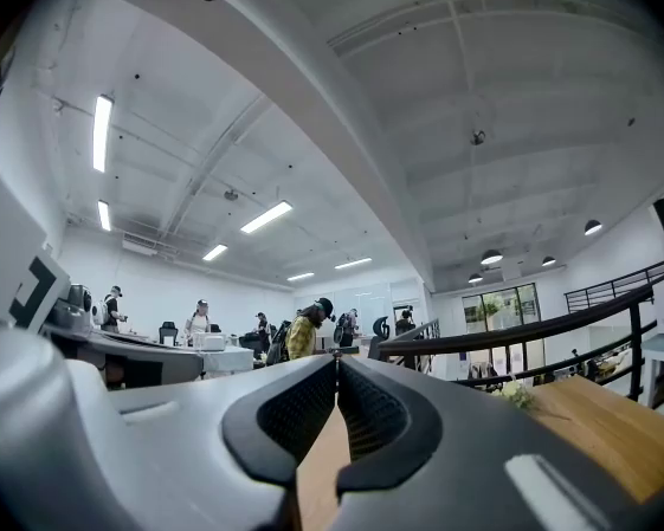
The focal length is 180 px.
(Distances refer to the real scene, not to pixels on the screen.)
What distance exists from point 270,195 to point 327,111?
3.21 m

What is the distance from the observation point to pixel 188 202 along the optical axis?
321.5cm

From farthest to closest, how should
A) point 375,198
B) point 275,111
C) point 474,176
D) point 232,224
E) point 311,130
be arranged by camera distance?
point 232,224 → point 474,176 → point 275,111 → point 375,198 → point 311,130

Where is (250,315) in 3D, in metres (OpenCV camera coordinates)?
(-3.049, 1.822, 6.237)

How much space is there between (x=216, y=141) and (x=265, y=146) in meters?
0.76

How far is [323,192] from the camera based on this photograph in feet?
11.90

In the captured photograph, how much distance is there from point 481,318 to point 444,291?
175.3 cm

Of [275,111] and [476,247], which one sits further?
[476,247]

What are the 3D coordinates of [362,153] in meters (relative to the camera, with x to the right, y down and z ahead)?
(0.197, -0.753, 1.081)

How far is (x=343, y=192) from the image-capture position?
143.82 inches

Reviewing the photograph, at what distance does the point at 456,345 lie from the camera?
2.432 feet

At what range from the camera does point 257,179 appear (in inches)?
123.69

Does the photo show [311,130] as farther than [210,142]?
No

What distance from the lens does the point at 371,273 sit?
21.107 feet

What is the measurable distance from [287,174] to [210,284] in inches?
184.57

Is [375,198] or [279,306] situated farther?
[279,306]

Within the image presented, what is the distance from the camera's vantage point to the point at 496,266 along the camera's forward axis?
17.421ft

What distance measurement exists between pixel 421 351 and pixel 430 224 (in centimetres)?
474.2

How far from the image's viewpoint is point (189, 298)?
4890 millimetres

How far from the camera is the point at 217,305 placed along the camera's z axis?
17.944ft

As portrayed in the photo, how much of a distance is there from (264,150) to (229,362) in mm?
3284

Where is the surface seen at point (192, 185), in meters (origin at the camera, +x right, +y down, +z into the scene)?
(-2.587, -1.498, 2.728)

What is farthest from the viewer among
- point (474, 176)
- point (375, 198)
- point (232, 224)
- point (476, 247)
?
point (476, 247)
